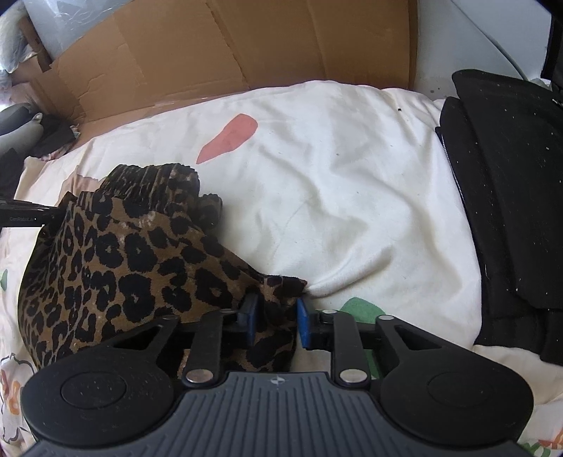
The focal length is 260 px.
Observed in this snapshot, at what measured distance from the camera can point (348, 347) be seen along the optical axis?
70 millimetres

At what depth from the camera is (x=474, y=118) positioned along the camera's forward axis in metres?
0.17

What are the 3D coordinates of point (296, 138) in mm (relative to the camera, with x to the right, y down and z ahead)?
(17, -94, 234)

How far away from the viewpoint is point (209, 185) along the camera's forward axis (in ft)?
0.76

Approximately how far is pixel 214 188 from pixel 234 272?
0.11 meters

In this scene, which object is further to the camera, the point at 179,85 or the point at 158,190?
the point at 179,85

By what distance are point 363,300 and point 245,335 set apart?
0.09 meters

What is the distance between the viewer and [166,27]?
0.26 m

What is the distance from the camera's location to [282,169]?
22.0 centimetres

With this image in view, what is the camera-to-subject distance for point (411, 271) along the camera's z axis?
0.472ft

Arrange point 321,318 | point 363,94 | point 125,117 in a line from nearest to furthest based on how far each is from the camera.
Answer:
point 321,318 → point 363,94 → point 125,117

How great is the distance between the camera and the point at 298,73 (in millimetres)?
294

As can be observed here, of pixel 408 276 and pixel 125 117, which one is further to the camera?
pixel 125 117

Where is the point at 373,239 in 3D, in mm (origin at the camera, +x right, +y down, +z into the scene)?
(61, 1, 162)

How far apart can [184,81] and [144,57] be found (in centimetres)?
9.5

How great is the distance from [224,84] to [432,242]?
0.35 metres

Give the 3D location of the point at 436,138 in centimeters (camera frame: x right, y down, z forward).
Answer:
(14.0, -8.8, 18.9)

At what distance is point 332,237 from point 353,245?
0.052 feet

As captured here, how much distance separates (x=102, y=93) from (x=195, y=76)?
0.950 ft

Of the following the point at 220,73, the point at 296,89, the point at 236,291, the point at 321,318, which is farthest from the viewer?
the point at 220,73

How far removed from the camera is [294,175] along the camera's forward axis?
0.21 m

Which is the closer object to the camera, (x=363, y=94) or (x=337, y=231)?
(x=337, y=231)

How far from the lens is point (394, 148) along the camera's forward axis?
19.7 centimetres
